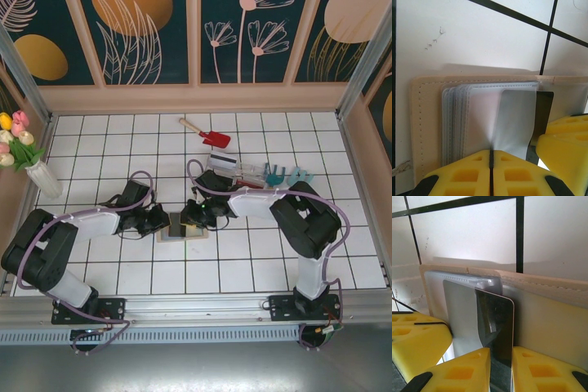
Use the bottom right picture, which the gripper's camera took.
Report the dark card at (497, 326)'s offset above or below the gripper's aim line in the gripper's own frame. up: 1.8 centimetres
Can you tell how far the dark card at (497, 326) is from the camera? 8.8 centimetres
